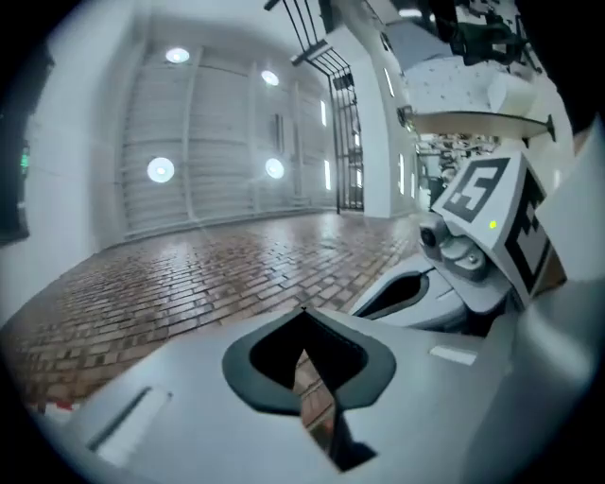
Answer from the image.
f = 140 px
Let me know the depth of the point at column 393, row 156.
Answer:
2.727 meters
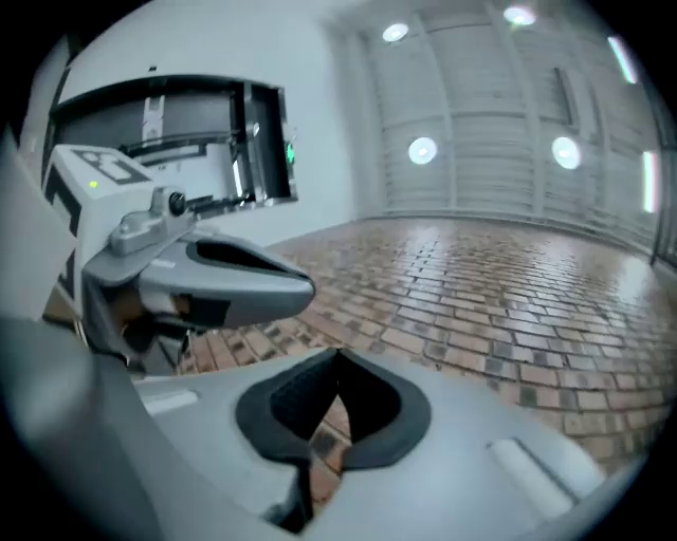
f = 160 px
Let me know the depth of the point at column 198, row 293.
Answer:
0.060 meters
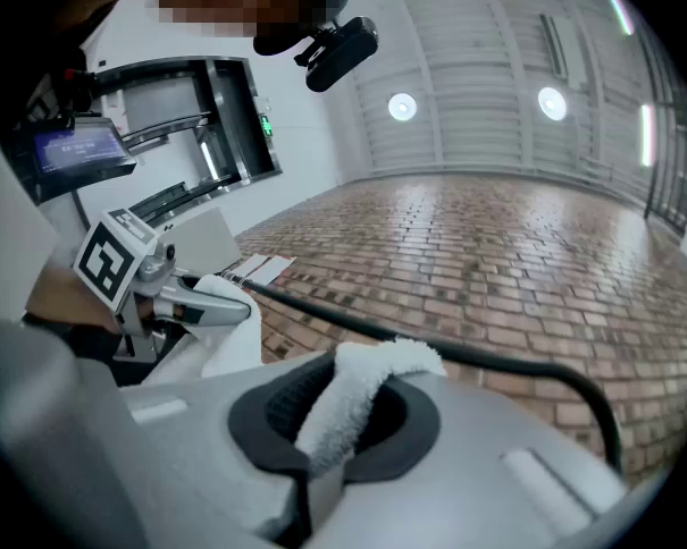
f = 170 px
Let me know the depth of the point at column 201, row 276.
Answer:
0.194 meters
